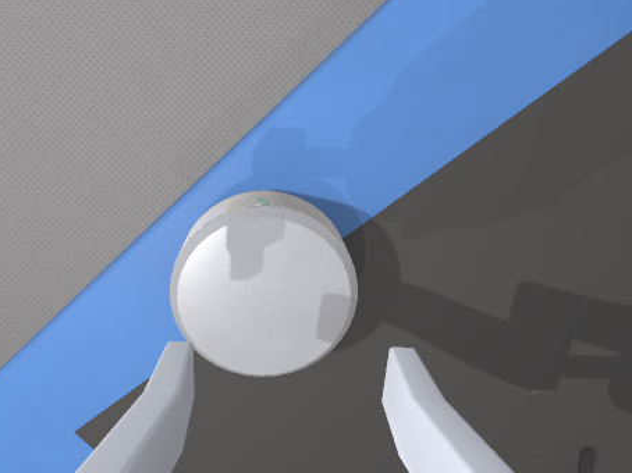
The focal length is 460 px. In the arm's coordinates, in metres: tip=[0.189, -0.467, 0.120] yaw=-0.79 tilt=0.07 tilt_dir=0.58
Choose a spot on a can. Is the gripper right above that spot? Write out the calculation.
Can: pixel (263, 284)
Where the gripper would land: (282, 288)
Error right in the picture ≈ -0.007 m
Error up in the picture ≈ 0.001 m
Picture right, in the arm's axes = (cos(yaw), sin(yaw)) = (cos(-0.79), sin(-0.79)) = (0.704, -0.710)
Picture up, in the arm's axes = (-sin(yaw), cos(yaw)) = (0.710, 0.704)
Move = error right × picture right + error up × picture up = -0.007 × (0.704, -0.710) + 0.001 × (0.710, 0.704) = (-0.004, 0.006) m
Target = tip + move = (0.189, -0.467) + (-0.004, 0.006) = (0.185, -0.461) m
Distance to move = √((-0.004)² + 0.006²) = 0.007 m
Lined up (within 0.02 m)? 0.007 < 0.02, so yes
